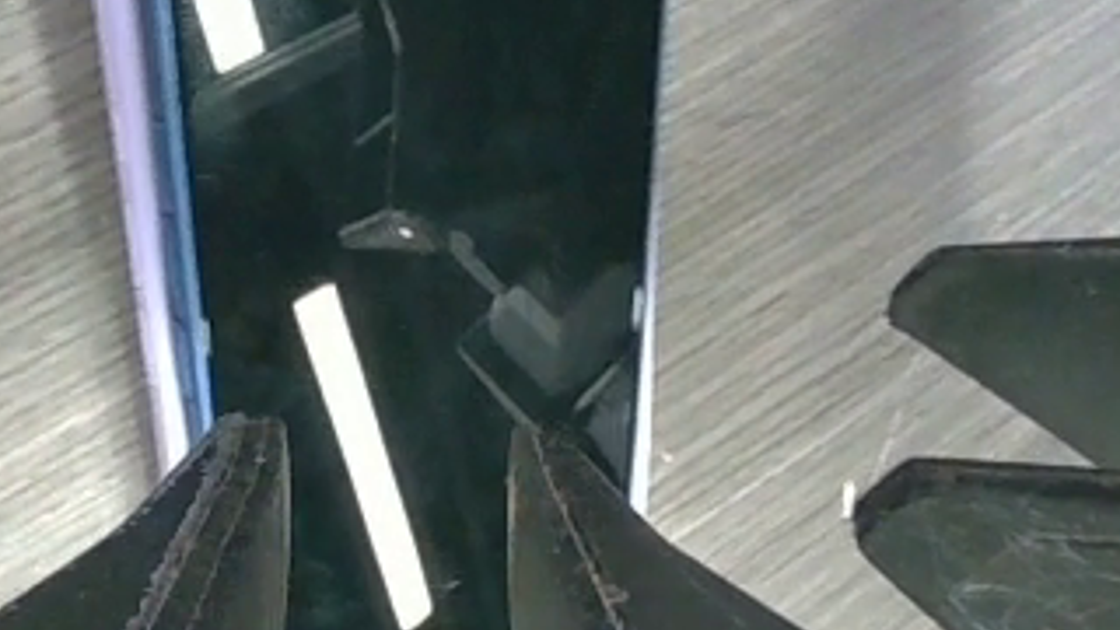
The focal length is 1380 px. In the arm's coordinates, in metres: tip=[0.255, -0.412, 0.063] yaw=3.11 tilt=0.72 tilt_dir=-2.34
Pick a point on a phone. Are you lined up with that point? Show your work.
Phone: pixel (376, 5)
Going straight down, the gripper lands at: (277, 359)
Offset right in the image ≈ 0.013 m
Offset up in the image ≈ 0.043 m
Image right, in the arm's axes = (cos(yaw), sin(yaw)) = (cos(3.11), sin(3.11)) = (-1.000, 0.032)
Image up, in the arm's axes = (-sin(yaw), cos(yaw)) = (-0.032, -1.000)
Move = offset right × image right + offset up × image up = 0.013 × (-1.000, 0.032) + 0.043 × (-0.032, -1.000) = (-0.014, -0.043) m
New position = tip + move = (0.255, -0.412) + (-0.014, -0.043) = (0.241, -0.455) m
Length of the move = √((-0.014)² + (-0.043)²) = 0.045 m
Lined up (within 0.02 m)? 0.045 ≥ 0.02, so no
